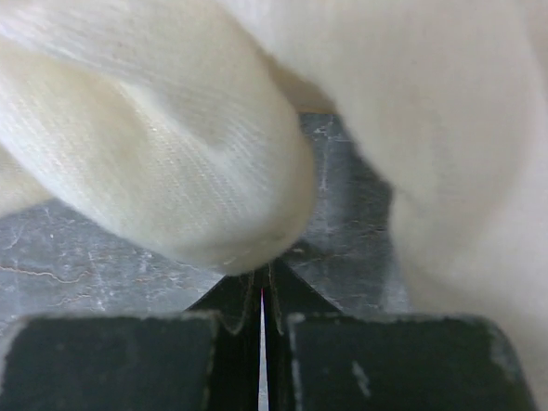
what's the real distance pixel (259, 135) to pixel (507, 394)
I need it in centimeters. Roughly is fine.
Approximately 7cm.

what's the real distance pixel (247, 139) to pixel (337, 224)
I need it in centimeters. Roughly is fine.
Approximately 7cm.

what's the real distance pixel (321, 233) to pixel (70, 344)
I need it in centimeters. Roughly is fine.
Approximately 12cm.

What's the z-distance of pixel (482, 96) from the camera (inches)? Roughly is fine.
5in, roughly.

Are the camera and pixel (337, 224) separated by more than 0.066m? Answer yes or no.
Yes.

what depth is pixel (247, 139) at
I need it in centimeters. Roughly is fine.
9cm.

